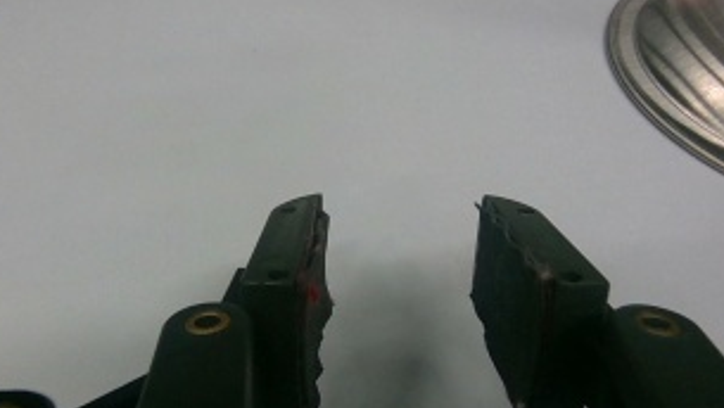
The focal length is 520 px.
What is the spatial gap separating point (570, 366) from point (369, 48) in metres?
0.155

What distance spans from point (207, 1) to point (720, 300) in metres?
0.216

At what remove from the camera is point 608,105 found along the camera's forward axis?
17.2cm

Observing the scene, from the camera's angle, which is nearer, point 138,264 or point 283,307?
point 283,307

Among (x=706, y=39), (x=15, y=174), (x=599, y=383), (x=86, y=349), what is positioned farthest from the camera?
(x=706, y=39)

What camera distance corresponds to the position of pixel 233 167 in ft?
0.529

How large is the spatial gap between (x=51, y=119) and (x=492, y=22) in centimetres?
16.8

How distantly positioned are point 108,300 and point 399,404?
80 mm

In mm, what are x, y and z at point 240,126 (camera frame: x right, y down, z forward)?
(-41, -26, 173)

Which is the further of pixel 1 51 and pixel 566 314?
pixel 1 51

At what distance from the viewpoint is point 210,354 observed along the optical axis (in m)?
0.064

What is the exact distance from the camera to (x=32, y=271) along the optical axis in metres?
0.139

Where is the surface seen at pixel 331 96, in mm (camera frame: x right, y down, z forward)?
(-11, -38, 182)

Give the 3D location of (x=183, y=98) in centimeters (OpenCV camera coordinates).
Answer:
(-6.4, -3.8, 18.4)

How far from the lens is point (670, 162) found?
0.155 metres

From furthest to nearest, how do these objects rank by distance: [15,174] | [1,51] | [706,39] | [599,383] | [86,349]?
[1,51]
[706,39]
[15,174]
[86,349]
[599,383]

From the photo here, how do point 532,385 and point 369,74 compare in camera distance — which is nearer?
point 532,385

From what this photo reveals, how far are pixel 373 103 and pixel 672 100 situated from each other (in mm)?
96

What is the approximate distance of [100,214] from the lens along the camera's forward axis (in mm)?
151

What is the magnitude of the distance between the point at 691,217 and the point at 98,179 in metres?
0.174

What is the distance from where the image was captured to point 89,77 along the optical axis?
19.5 centimetres

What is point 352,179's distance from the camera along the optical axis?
0.512 feet

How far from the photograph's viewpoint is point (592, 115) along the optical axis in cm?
17.0
